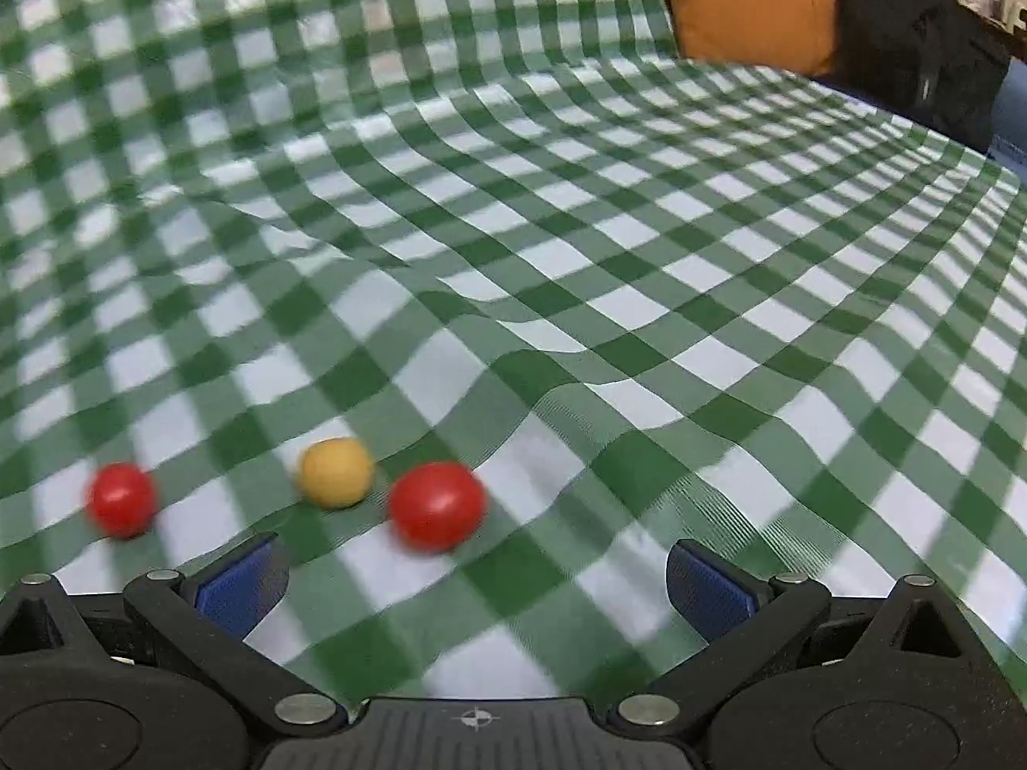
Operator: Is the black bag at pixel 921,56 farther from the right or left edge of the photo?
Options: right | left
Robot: left
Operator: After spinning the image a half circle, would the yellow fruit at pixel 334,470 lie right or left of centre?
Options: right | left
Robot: right
